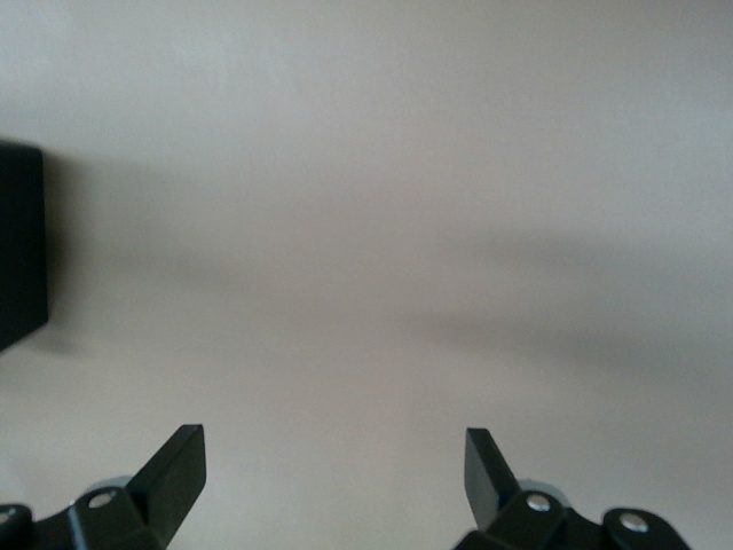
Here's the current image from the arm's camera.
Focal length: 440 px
Q1. What distance separates pixel (284,392) from the camera? No need to be exact. Spell it out.
A1. Five hundred twenty-four millimetres.

Q2. From where the camera sits, does pixel (239,390) lie nearer than pixel (503,107)? Yes or no?
A2. No.

Q3. I'd like to know the distance between pixel (385,481) and pixel (284,392). No need to be exact. Spell it out.
A3. One hundred sixty-seven millimetres.

Q4. Say which is more distant from the camera: pixel (471,372) or pixel (449,65).
A4. Pixel (471,372).

